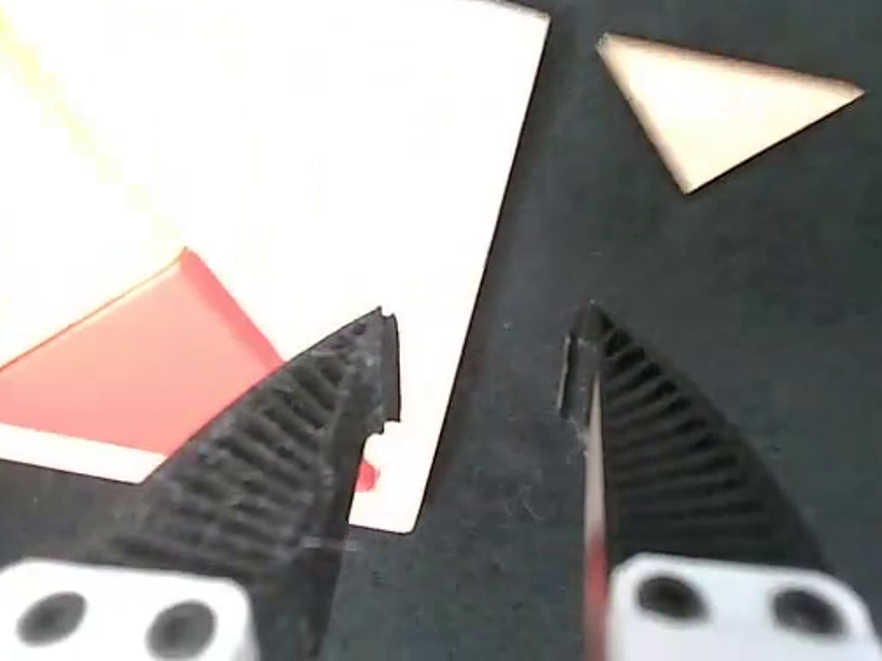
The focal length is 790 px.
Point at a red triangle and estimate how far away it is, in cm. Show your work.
Pixel: (127, 374)
Endpoints: (77, 325), (157, 453)
Apparent size = √((157 − 77)² + (453 − 325)²) = 151 px
True size ≈ 3.4 cm
Distance = focal length × true size / apparent size = 790 × 3.4 / 151 = 17.8 cm
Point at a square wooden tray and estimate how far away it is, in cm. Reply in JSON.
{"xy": [251, 85], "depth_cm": 15.3}
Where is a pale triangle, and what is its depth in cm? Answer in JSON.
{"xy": [723, 99], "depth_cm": 14.7}
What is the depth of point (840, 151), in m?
0.16
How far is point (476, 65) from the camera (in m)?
0.15
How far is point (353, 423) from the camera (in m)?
0.11
